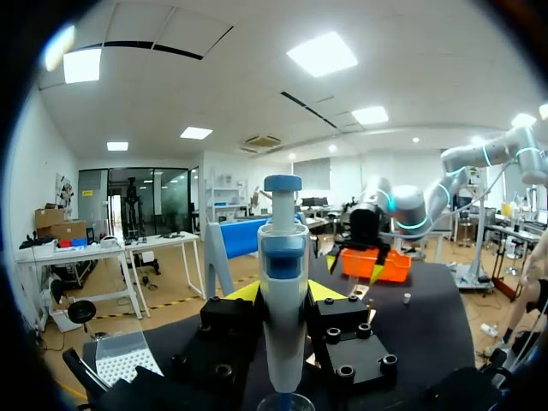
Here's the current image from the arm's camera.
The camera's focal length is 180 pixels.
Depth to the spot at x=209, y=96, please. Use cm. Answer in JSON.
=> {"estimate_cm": 211.2}
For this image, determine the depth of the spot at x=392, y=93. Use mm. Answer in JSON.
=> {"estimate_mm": 1894}
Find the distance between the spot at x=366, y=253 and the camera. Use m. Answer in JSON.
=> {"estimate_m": 0.757}
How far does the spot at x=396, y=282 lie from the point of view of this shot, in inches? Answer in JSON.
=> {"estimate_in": 21.8}
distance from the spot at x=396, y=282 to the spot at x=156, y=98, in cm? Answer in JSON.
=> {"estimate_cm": 325.2}
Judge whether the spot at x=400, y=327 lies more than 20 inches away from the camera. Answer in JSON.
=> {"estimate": false}
